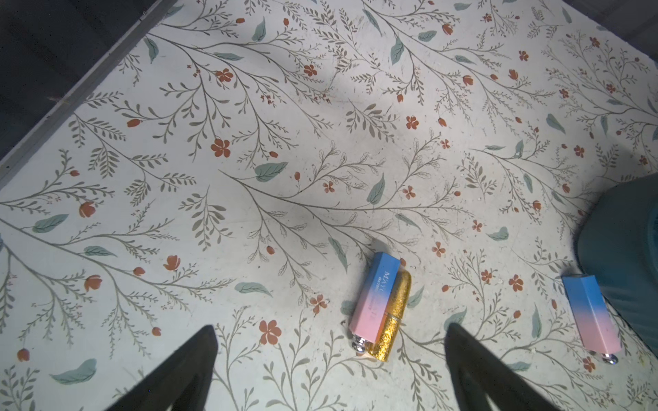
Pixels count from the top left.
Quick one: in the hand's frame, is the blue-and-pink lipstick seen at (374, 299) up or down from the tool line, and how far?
2.7 in down

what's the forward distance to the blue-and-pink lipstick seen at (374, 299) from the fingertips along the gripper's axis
About 3.2 in

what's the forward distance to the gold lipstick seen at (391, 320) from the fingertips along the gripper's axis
About 2.9 in

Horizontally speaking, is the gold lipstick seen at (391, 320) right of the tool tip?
Yes

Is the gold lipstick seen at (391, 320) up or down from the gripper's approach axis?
Down

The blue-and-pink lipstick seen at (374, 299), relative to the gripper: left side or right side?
Right

